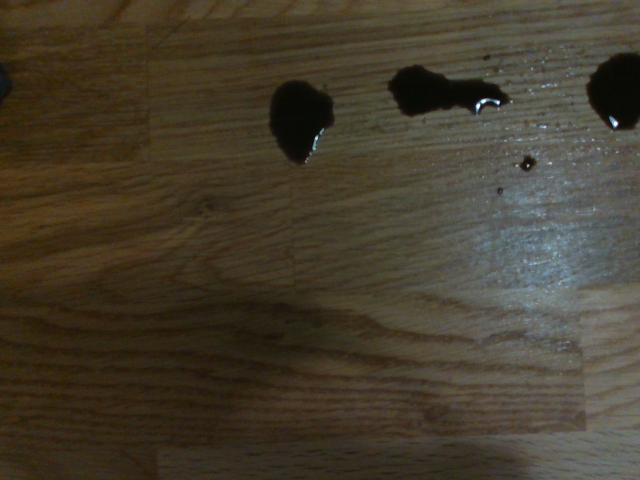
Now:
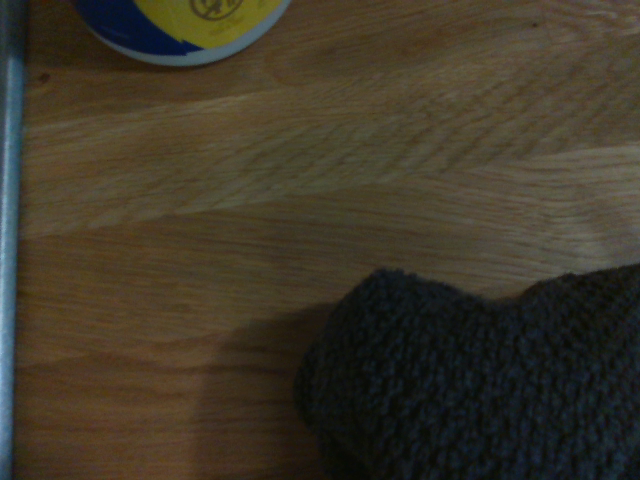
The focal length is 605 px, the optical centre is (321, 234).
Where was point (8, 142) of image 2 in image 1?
out of view
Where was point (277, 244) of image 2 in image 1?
out of view
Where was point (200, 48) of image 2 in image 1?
out of view
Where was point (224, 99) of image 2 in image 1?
out of view
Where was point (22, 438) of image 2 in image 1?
out of view
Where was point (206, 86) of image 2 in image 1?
out of view
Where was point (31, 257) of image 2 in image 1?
out of view
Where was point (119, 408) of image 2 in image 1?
out of view
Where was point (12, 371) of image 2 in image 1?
out of view
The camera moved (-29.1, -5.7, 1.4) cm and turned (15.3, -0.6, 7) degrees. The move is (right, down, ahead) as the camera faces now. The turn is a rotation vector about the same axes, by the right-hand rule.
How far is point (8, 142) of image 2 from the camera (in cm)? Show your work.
Same point in image 1: out of view, so can't triangulate
Depth ≈ 25.0 cm
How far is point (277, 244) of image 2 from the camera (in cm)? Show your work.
Same point in image 1: out of view, so can't triangulate
Depth ≈ 24.3 cm
